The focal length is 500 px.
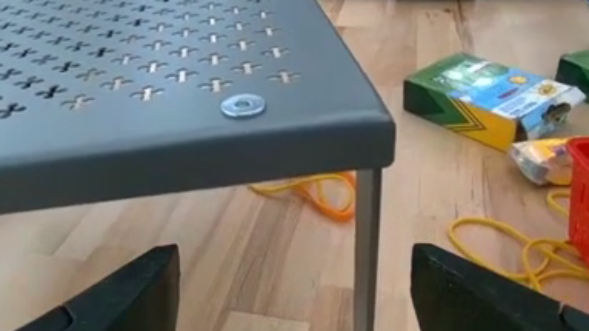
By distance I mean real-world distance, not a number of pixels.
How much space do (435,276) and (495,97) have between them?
0.306 m

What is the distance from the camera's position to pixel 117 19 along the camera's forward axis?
0.537 feet

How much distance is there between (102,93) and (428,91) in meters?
0.315

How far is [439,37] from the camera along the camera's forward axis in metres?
0.545

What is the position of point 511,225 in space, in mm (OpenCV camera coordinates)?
(125, 35, 297)

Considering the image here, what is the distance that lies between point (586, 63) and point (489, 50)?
10.9 cm

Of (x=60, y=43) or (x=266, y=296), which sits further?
(x=266, y=296)

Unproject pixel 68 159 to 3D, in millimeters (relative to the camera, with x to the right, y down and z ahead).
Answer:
(-44, -1, 94)

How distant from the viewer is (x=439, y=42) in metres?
0.533

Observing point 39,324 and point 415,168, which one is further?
point 415,168

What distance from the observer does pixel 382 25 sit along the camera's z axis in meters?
0.587

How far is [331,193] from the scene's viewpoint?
0.331 metres

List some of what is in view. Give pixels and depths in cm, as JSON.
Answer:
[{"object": "grey riser", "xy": [65, 85], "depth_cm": 12.0}]

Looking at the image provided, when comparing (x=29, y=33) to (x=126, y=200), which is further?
(x=126, y=200)

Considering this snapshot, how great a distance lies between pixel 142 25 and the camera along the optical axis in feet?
0.508

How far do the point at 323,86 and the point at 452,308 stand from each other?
0.169ft

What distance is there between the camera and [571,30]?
0.542 m

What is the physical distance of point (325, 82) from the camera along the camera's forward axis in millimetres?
112
